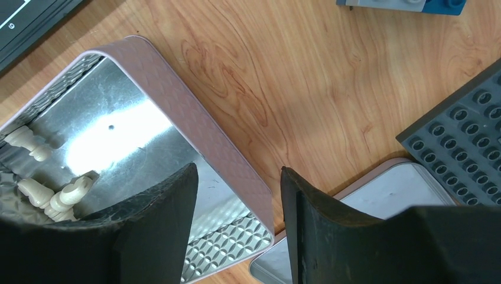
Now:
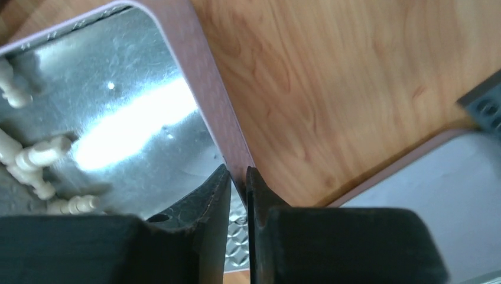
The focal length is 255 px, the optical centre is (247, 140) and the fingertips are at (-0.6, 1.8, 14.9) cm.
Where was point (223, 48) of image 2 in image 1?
[214, 91]
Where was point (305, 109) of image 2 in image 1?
[279, 139]
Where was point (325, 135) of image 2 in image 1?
[296, 160]
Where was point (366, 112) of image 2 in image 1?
[328, 143]
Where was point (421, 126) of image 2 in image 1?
[371, 156]
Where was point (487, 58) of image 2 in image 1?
[415, 107]
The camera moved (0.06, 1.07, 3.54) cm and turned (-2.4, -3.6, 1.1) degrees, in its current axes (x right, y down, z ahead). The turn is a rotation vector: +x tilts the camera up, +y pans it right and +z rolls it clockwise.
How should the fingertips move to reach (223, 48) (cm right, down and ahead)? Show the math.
Match in image 1: (214, 91)
Lens distortion: small
Corrected for the turn = (214, 91) rotated by (2.4, 3.6, -1.1) degrees = (229, 81)
Shift in y = 81 - 48 = 33 px
Pixels from centre = 81 - 140 = -59 px
Depth = (focal length * move down - pixels from centre * move ahead) / shift = (255 * 1.07 - (-59) * 3.54) / 33 = (272.85 - (-208.86)) / 33 = 481.71 / 33 = 14.6 cm
Right of the camera = (x - centre x) * depth / focal length = (223 - 247) * 14.6 / 255 = -1.4 cm
Down from the camera = (y - centre y) * depth / focal length = (48 - 140) * 14.6 / 255 = -5.3 cm
From the fingertips = (right, down, depth) - fingertips = (-1.4, -5.3, 14.6) - (-0.6, 1.8, 14.9) = (-0.8, -7.1, -0.3) cm
Would the fingertips close on that exact spot? no
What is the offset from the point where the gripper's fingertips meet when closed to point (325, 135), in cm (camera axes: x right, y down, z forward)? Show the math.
Match in image 1: (296, 160)
Lens distortion: small, but the shift is too small to rely on once the turn is undone
Depth: about 17.1 cm
Right of the camera = (x - centre x) * depth / focal length = (325 - 247) * 17.1 / 255 = 5.2 cm
Down from the camera = (y - centre y) * depth / focal length = (135 - 140) * 17.1 / 255 = -0.3 cm
From the fingertips = (right, down, depth) - fingertips = (5.2, -0.3, 17.1) - (-0.6, 1.8, 14.9) = (5.8, -2.1, 2.2) cm
Would the fingertips close on that exact spot? no
